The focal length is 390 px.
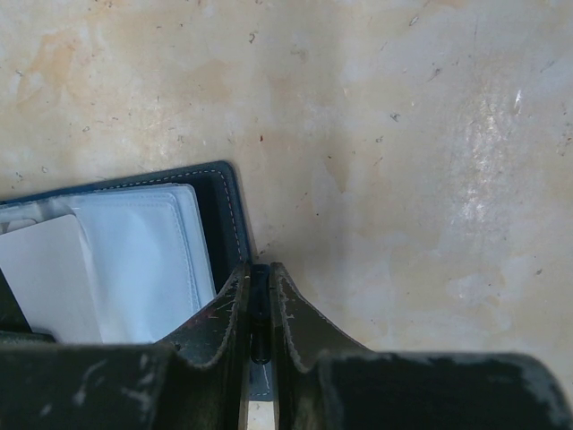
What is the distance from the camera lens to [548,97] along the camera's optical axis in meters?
0.119

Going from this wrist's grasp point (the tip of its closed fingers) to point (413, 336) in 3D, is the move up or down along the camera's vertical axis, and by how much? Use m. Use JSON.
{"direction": "down", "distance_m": 0.025}

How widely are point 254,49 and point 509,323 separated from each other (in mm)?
132

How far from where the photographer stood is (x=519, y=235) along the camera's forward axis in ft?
0.431

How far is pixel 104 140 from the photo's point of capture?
0.498 feet

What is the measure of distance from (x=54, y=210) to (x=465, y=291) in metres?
0.165

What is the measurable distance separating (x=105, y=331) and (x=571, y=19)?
0.665ft

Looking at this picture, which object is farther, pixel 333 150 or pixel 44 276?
pixel 44 276

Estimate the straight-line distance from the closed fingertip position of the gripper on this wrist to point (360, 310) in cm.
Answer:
4.1

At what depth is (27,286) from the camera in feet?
0.539

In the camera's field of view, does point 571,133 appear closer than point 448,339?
Yes

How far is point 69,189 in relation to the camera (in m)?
0.160

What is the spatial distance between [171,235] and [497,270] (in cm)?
11.8

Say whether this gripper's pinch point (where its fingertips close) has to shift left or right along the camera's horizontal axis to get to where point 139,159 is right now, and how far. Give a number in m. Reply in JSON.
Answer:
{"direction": "left", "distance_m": 0.049}

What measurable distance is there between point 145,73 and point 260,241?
0.076 meters

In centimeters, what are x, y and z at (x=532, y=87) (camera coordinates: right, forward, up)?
(7.5, 11.9, 3.9)

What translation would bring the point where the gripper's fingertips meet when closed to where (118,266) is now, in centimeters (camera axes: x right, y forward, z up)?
(-6.0, 0.8, 0.0)

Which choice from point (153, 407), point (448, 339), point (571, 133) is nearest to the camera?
point (153, 407)

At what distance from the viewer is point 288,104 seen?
5.30 inches

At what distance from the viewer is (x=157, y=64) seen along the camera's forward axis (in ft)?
0.458

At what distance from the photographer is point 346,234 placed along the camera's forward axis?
14.3 centimetres

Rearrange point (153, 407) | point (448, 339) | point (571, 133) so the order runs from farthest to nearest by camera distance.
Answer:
point (448, 339) > point (571, 133) > point (153, 407)

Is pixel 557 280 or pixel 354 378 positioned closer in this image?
pixel 354 378

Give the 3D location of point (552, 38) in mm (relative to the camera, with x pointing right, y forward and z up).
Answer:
(78, 115, 52)

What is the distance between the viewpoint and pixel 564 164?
0.404 feet

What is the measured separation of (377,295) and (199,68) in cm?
10.6

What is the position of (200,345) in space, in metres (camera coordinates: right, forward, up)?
(-0.017, 0.073, -0.025)
